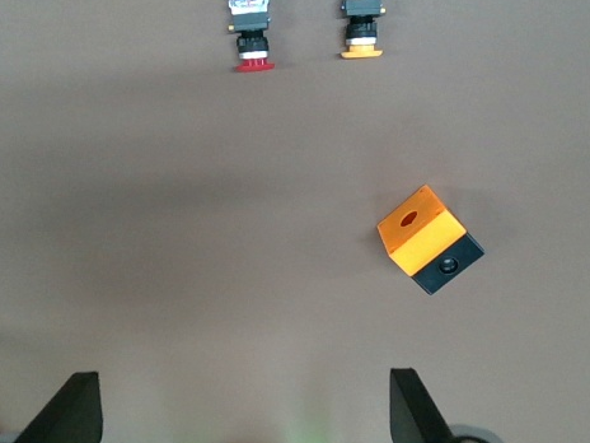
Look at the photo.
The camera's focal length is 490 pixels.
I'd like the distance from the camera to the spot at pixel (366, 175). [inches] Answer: Roughly 21.0 in.
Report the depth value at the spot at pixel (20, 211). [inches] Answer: Roughly 21.4 in.
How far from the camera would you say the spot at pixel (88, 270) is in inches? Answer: Roughly 22.6 in.
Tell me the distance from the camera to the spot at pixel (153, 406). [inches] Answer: Roughly 25.9 in.
